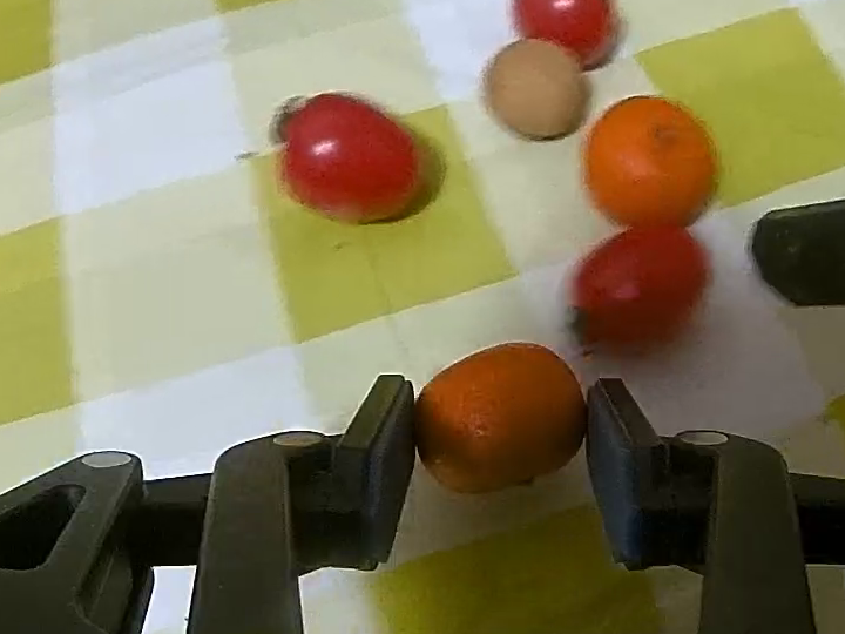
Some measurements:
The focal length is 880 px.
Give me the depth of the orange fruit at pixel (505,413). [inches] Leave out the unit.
5.5
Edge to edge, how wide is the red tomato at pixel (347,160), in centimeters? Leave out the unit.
3.3
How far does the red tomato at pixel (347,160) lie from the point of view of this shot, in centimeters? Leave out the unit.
20.0
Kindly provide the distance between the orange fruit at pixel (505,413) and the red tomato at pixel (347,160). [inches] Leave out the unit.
3.2
